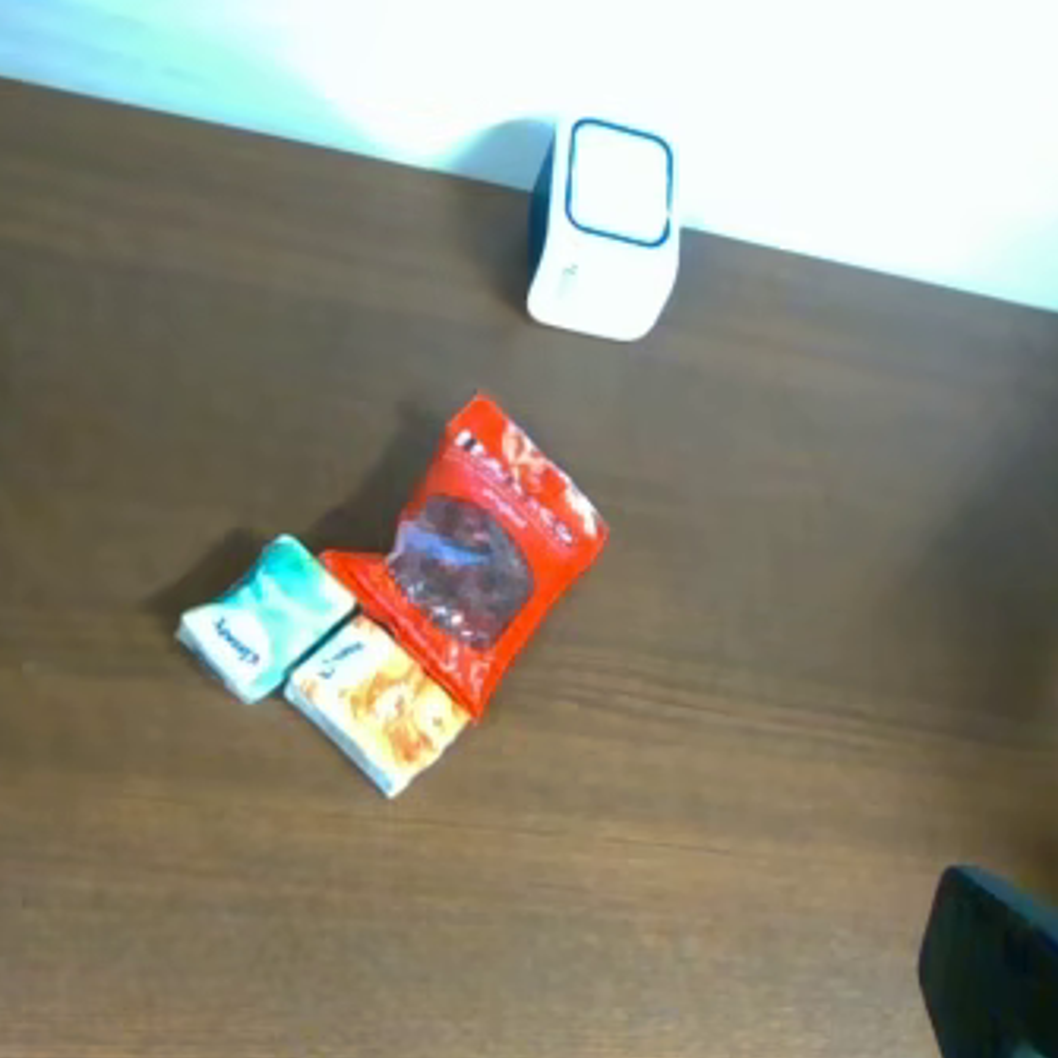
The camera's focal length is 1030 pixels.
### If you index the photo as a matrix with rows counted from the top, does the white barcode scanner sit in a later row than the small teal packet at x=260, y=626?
no

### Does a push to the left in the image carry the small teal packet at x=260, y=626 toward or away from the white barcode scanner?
away from

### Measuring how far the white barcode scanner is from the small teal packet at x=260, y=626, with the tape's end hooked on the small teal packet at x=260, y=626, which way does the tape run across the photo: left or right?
right

